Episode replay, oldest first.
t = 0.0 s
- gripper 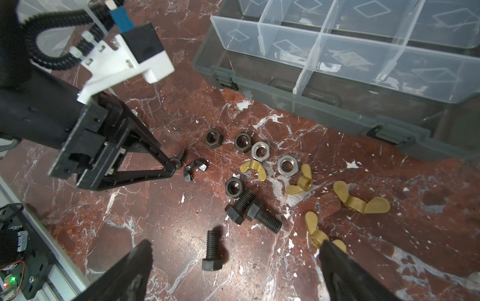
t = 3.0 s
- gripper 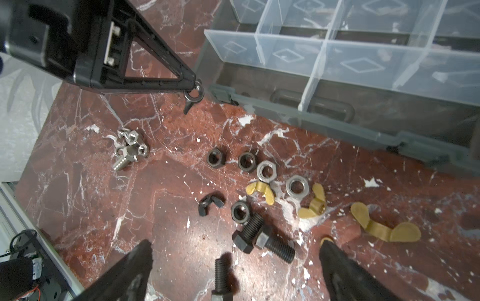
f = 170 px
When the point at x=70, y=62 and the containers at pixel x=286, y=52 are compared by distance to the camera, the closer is the point at x=70, y=62.
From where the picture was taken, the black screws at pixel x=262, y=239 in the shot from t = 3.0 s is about 0.178 m away.
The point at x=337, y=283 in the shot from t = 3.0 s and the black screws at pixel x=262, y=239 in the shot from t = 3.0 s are 0.104 m apart.
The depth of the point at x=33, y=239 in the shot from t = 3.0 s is 0.354 m.
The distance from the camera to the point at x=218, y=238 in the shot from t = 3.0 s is 0.220 m.
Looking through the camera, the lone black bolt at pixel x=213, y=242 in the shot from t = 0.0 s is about 0.209 m away.
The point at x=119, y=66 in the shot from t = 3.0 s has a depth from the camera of 0.127 m.
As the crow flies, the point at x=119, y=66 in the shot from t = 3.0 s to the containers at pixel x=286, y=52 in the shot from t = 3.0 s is 0.163 m.
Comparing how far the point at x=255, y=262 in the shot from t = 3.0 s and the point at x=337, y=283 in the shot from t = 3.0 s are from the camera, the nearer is the point at x=337, y=283 in the shot from t = 3.0 s.
